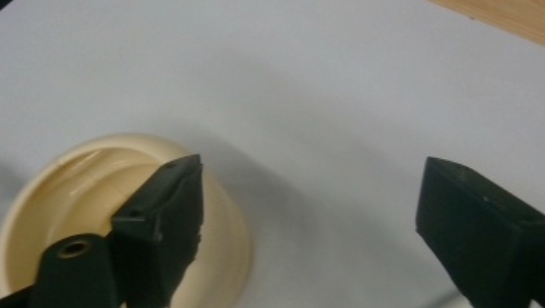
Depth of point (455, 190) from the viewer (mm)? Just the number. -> 81
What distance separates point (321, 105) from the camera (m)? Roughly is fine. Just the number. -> 0.27
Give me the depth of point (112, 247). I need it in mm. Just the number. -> 68
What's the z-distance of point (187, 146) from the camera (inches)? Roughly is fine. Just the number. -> 10
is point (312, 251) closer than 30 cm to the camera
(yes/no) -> yes
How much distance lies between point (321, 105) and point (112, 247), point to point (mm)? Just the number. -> 219
